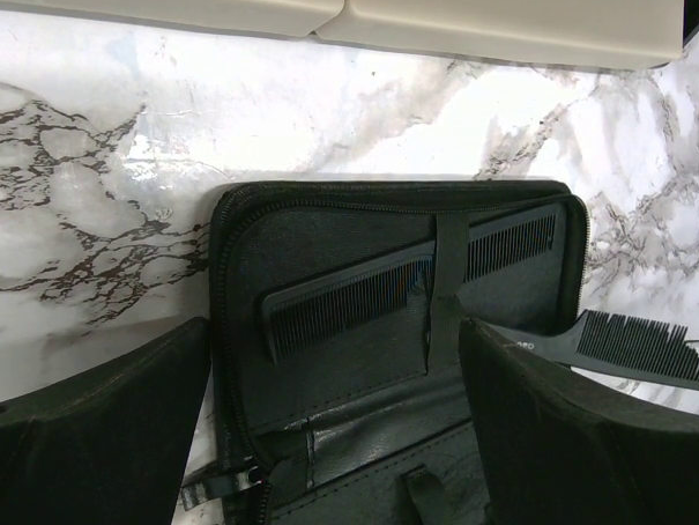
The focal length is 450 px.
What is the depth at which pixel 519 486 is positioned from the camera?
96 millimetres

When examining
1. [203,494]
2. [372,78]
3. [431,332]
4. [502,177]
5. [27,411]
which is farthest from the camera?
[502,177]

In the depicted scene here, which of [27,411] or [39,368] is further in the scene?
[39,368]

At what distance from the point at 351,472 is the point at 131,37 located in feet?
0.58

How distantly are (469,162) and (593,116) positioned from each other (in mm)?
121

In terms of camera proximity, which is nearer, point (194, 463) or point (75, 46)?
point (75, 46)

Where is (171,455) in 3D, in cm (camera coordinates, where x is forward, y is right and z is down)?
(11.6, -4.6, 5.0)

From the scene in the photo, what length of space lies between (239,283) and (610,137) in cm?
27.4

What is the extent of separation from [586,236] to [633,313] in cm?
14.8

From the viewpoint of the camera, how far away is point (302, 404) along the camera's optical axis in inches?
6.56

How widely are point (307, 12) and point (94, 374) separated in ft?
0.36

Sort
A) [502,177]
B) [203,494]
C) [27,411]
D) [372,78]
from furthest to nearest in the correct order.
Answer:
[502,177], [372,78], [203,494], [27,411]

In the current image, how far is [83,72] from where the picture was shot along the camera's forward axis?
12.3 cm

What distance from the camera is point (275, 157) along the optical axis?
160 mm

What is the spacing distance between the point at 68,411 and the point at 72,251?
6.6cm

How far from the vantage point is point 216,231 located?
14.1cm

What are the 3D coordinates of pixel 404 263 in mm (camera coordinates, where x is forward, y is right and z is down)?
(187, 23, 0)

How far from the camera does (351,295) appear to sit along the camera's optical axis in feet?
0.56

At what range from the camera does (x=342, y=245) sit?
0.17m

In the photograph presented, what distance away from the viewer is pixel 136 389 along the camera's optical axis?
0.10m

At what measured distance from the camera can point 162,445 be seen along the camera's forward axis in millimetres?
110

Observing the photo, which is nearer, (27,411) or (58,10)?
(27,411)

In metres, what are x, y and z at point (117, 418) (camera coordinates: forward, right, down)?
(0.090, -0.047, 0.031)
